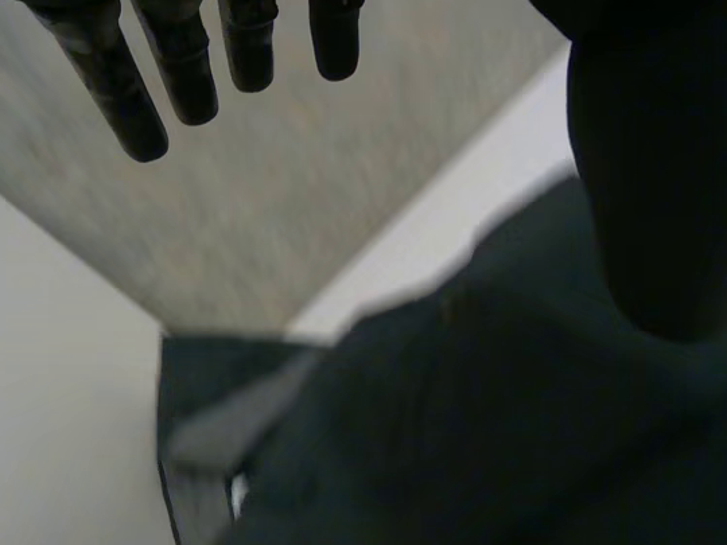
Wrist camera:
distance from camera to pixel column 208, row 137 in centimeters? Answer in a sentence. The estimated depth of pixel column 208, row 137 from the camera is 51.6 centimetres.
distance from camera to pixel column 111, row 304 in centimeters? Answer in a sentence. The estimated depth of pixel column 111, row 304 from the camera is 49.2 centimetres.
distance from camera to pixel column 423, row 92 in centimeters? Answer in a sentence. The estimated depth of pixel column 423, row 92 from the camera is 55.3 centimetres.
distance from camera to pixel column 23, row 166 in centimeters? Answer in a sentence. The estimated depth of pixel column 23, row 166 from the camera is 48.4 centimetres.
